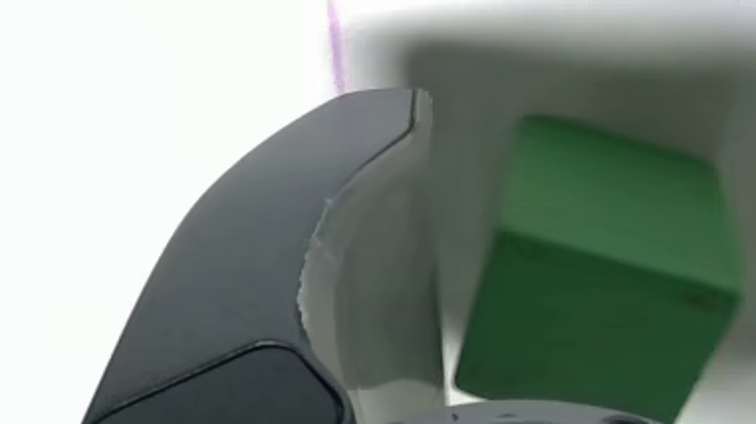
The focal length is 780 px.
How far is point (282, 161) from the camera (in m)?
0.098
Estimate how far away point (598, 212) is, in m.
0.128
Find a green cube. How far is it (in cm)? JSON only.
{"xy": [612, 282], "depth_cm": 11.9}
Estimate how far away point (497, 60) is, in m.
0.151
